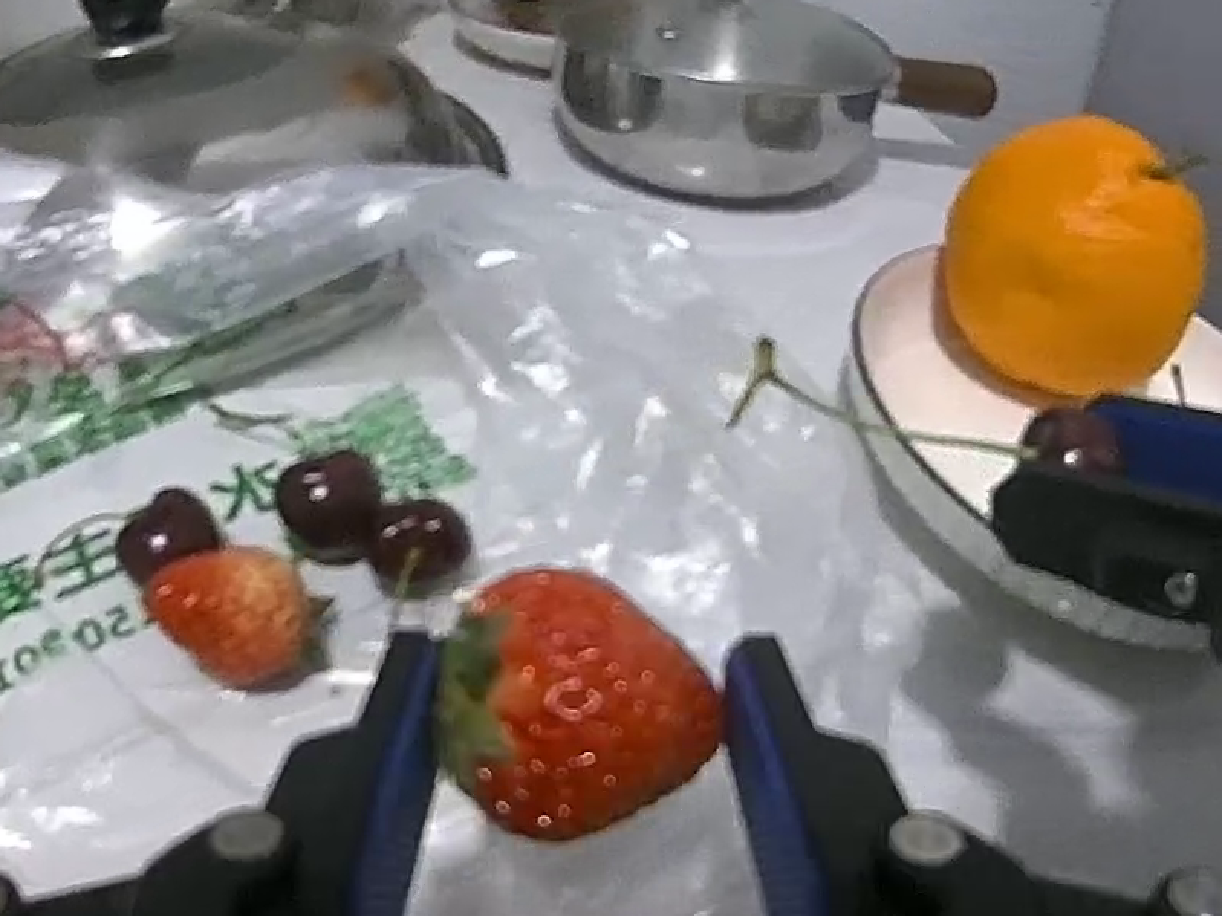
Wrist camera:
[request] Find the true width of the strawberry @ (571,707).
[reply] 0.031 meters.
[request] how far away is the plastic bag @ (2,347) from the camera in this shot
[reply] 0.241 meters.
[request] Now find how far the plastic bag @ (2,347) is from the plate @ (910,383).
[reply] 0.286 meters.
